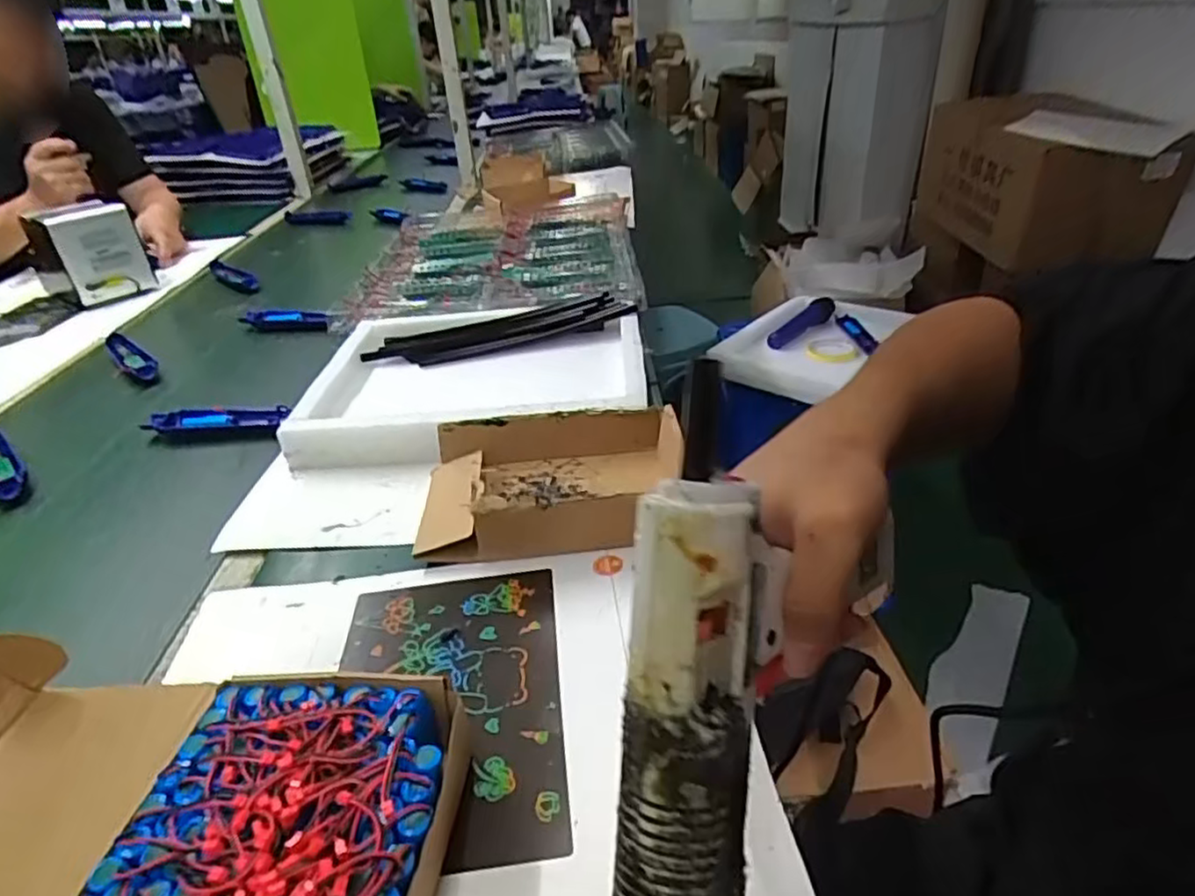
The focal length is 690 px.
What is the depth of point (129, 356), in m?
0.92
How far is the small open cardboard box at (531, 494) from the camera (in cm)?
58.6
